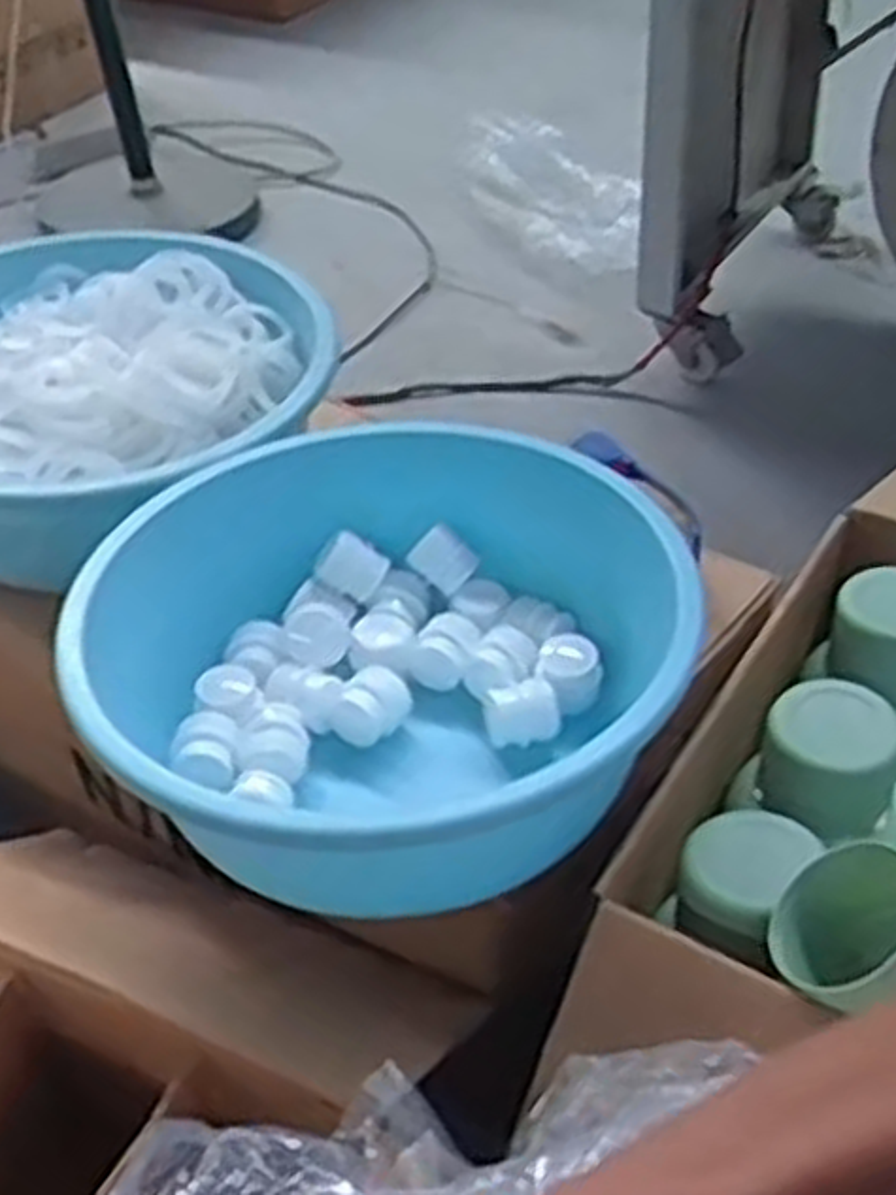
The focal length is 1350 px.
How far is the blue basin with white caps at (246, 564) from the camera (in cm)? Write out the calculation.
Opposite edges: (55, 655), (702, 655)
True span ~ 40.9 cm
Span in the image = 702 - 55 = 647 px
Distance from the camera = focal length * true span / span in the image = 1350 * 40.9 / 647 = 85.3 cm
